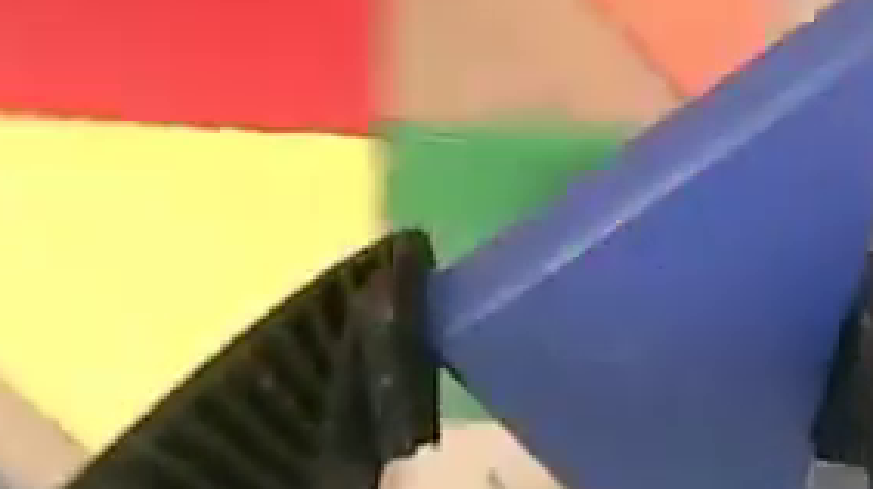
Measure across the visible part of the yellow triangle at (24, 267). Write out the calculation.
Actual size ~ 3.2 cm
Endpoints: (16, 392), (35, 120)
Size in pixels = sqrt((35 - 16)**2 + (392 - 120)**2) = 273 px
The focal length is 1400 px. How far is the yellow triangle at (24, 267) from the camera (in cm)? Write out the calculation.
Depth = focal length * actual size / size in pixels = 1400 * 3.2 / 273 = 16.4 cm
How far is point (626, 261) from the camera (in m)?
0.117
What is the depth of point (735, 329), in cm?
12.1
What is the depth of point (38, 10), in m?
0.150
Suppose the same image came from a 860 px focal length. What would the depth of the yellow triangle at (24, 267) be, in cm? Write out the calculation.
Depth = focal length * actual size / size in pixels = 860 * 3.2 / 273 = 10.1 cm
